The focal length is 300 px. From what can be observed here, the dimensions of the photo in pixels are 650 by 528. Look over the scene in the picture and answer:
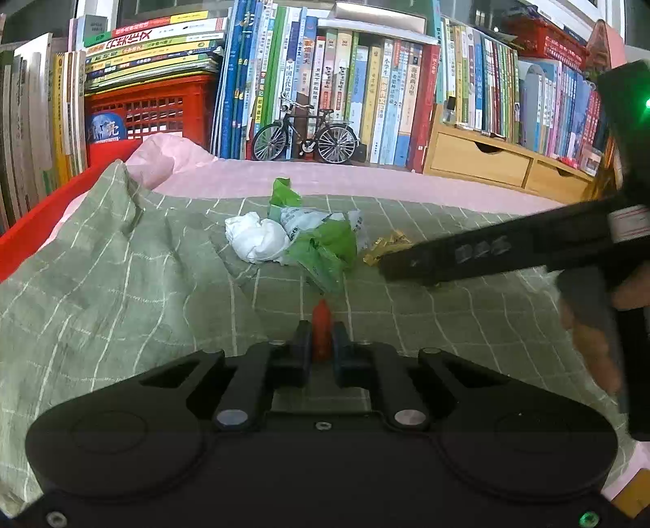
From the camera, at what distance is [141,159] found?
322 millimetres

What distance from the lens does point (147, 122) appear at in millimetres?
373

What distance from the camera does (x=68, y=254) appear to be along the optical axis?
0.573 feet

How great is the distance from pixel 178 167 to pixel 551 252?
43.3 centimetres

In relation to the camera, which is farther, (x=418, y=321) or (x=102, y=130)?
(x=102, y=130)

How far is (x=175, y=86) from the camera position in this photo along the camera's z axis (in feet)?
1.140

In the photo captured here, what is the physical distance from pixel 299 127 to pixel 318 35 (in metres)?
0.160

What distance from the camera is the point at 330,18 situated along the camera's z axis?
0.364 m

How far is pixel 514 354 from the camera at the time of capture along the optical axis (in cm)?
16.5

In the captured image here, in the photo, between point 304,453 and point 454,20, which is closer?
point 304,453

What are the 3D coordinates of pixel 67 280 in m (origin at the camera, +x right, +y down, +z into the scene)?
(-0.178, 0.017, 0.155)

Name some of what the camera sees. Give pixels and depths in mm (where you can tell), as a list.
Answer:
- model bicycle [305, 135]: 461 mm
- crumpled white paper [255, 238]: 207 mm
- gold foil wrapper [386, 245]
- red crate [154, 109]: 364 mm
- green checked cloth [121, 284]: 159 mm

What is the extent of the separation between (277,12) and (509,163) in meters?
0.496

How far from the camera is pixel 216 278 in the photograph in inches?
6.55

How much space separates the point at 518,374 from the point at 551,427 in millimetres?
134

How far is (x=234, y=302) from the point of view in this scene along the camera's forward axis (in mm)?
156

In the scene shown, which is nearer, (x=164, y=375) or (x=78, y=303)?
(x=164, y=375)

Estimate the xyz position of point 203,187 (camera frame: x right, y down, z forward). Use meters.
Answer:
(-0.144, -0.083, 0.339)
